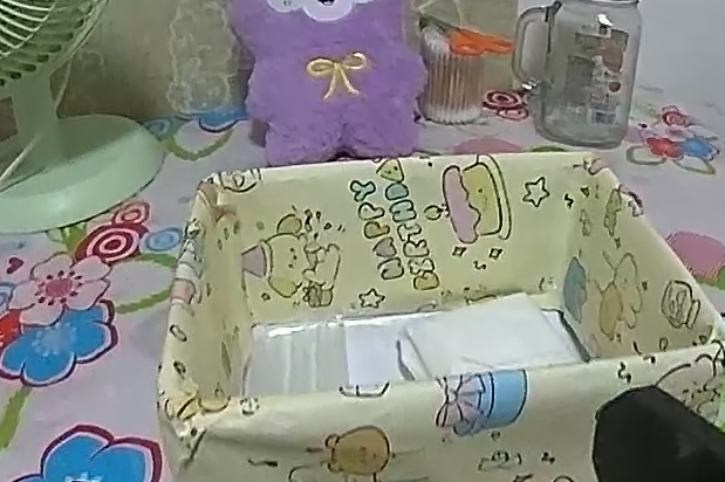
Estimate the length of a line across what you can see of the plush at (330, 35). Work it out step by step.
Actual size ≈ 12.3 cm
Endpoints: (249, 52), (406, 20)
Size in pixels = √((406 - 249)² + (52 - 20)²) = 160 px
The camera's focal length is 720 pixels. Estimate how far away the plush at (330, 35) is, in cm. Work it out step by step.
Distance = focal length × actual size / size in pixels = 720 × 12.3 / 160 = 55.4 cm
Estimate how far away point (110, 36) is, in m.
0.586
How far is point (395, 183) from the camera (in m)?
0.340
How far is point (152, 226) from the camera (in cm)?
48.2
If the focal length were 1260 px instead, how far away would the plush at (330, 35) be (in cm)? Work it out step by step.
Distance = focal length × actual size / size in pixels = 1260 × 12.3 / 160 = 96.9 cm
